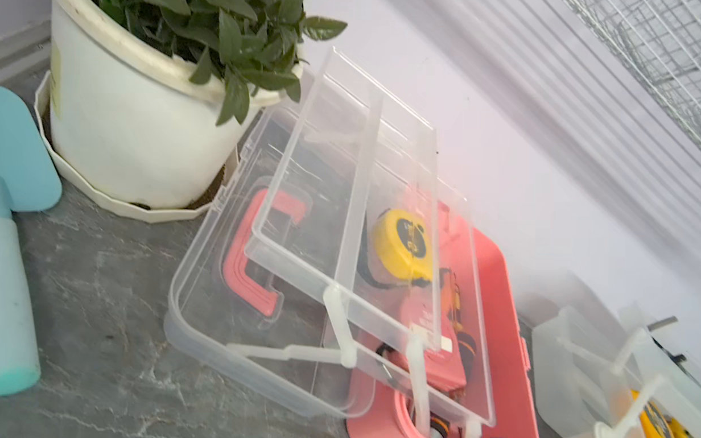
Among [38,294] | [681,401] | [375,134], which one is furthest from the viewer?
[681,401]

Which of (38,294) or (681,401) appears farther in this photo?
(681,401)

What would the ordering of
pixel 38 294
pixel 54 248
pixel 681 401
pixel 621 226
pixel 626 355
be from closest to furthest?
pixel 38 294 < pixel 54 248 < pixel 681 401 < pixel 626 355 < pixel 621 226

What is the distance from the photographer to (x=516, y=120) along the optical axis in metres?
0.478

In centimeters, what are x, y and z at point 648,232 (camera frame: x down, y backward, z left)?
(1.9, -54.1, -35.7)

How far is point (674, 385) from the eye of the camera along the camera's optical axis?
0.436m

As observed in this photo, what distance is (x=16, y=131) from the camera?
0.780 feet

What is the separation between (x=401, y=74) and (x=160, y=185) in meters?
0.300

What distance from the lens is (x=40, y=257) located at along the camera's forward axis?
22.2 cm

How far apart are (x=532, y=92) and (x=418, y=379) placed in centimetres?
34.7

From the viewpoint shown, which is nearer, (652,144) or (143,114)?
(143,114)

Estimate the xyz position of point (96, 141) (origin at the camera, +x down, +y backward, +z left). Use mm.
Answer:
(-48, -231, 168)

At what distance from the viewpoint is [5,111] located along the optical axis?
237 millimetres

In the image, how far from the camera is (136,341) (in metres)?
0.235

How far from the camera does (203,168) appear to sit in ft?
0.897

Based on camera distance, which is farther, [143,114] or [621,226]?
[621,226]

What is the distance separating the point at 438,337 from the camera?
0.749 ft

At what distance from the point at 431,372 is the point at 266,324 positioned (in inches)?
5.18

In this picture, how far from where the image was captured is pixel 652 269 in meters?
0.568

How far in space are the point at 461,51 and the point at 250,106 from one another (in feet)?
0.976

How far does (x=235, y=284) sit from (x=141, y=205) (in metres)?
0.095

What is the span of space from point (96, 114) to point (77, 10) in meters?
0.067

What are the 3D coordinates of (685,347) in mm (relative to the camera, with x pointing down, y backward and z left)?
(179, -635, -475)
